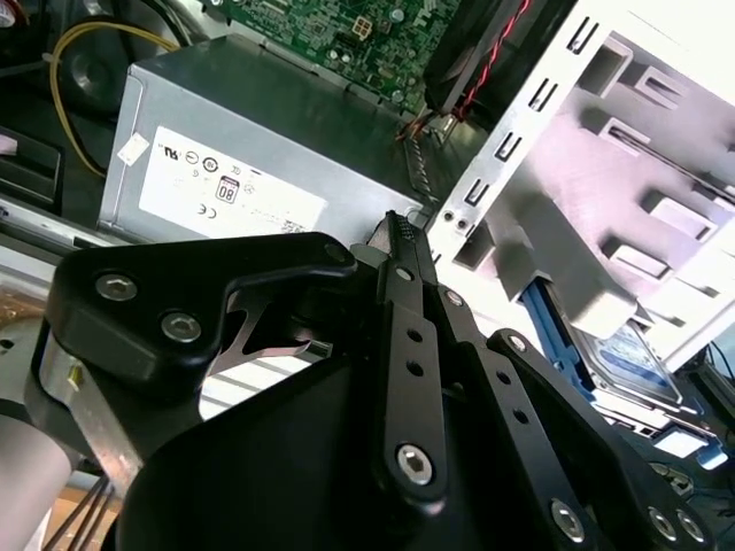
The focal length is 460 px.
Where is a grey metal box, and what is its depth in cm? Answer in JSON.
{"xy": [236, 144], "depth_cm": 19.4}
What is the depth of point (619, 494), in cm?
8.3
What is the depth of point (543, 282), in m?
0.36
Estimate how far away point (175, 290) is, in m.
0.08
